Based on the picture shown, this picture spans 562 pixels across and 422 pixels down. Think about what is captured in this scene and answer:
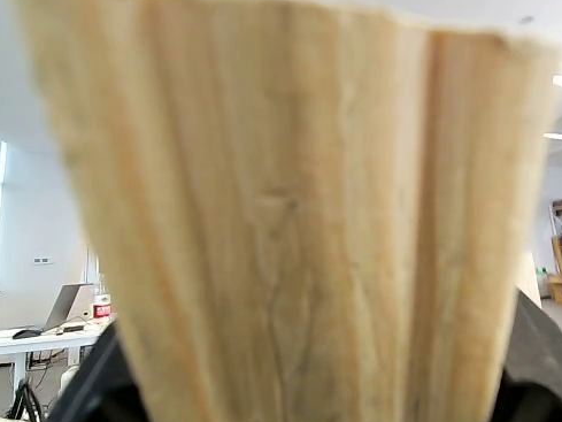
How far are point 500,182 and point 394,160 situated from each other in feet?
0.05

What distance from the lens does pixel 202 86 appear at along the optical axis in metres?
0.04

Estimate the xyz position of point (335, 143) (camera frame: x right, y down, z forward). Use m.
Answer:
(0.007, -0.009, 0.043)

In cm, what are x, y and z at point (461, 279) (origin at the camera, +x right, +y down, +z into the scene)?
(2.6, 1.0, 4.8)

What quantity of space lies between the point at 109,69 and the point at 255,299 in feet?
0.11

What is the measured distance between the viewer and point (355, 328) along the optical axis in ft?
0.16

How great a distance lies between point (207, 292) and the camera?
1.98 inches

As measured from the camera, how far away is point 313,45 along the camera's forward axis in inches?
1.58

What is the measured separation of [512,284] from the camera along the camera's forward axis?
48 millimetres

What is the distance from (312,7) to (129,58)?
0.02 metres

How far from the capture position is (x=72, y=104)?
0.142 feet

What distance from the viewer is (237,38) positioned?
4.1cm

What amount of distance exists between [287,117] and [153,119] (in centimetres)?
1.6

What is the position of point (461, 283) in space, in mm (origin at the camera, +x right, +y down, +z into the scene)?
(26, 10, 48)

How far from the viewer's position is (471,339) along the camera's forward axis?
5.0 centimetres

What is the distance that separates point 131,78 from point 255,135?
1.6 centimetres

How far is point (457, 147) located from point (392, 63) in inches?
0.55

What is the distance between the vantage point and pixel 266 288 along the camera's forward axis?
50 mm
